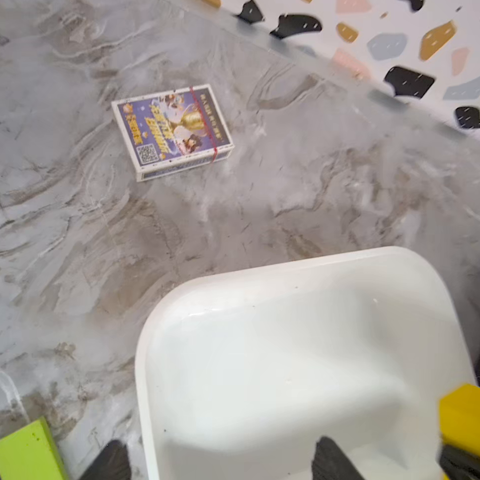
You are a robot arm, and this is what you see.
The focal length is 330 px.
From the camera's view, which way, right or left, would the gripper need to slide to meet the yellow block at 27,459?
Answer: Left
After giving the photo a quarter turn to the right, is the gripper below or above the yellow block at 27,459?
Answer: Below
